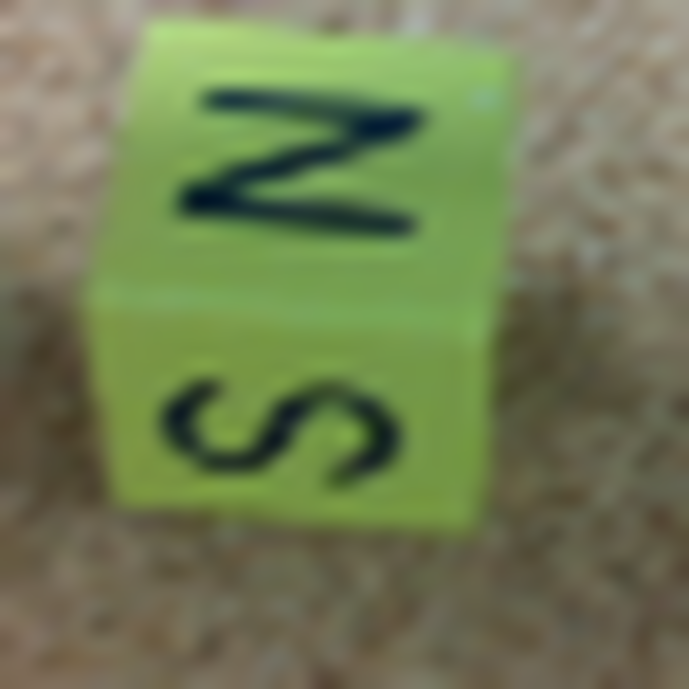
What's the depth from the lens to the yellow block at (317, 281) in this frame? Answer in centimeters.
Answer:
16.0
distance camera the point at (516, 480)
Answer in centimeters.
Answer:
18.9
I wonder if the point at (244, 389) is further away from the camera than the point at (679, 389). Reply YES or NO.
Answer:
NO
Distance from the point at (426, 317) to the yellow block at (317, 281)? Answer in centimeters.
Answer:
1.0
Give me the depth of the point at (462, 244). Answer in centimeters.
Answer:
16.2
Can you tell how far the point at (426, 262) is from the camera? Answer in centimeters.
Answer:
16.1
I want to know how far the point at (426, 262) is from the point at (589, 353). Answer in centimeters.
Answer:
4.3
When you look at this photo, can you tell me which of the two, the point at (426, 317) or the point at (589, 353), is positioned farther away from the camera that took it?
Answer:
point at (589, 353)
